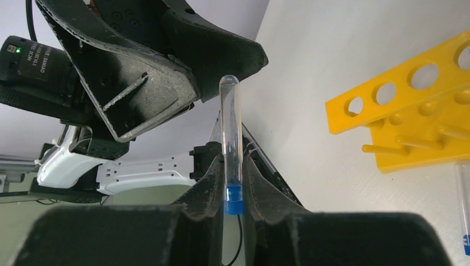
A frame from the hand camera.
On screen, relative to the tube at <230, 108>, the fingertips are lower.
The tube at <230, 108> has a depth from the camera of 13.6 centimetres.
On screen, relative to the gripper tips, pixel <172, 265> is lower.
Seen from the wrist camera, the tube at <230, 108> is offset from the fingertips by 0.2 centimetres left.
